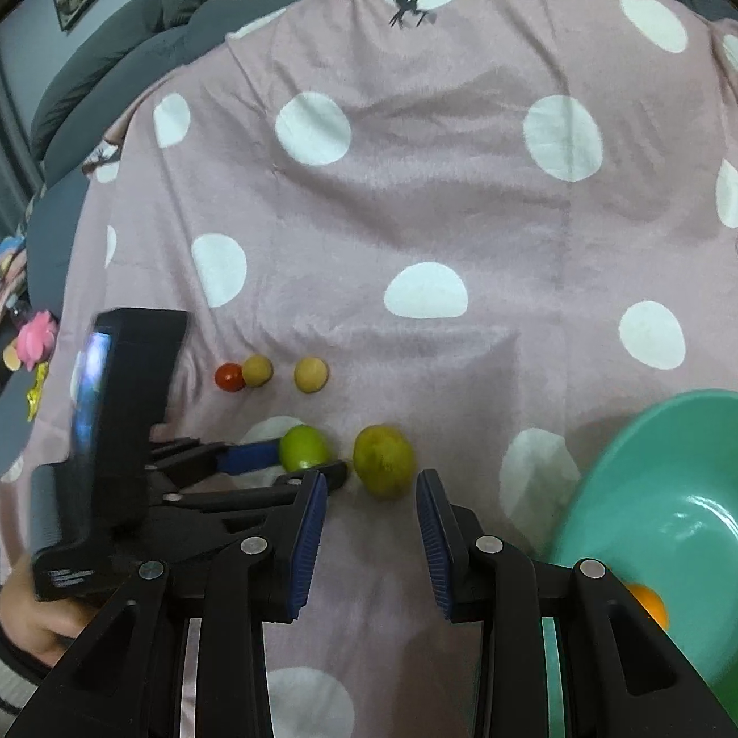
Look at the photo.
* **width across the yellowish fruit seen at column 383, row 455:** 3.7 cm
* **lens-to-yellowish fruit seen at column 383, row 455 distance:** 19.6 cm
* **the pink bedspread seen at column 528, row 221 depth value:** 24.0 cm
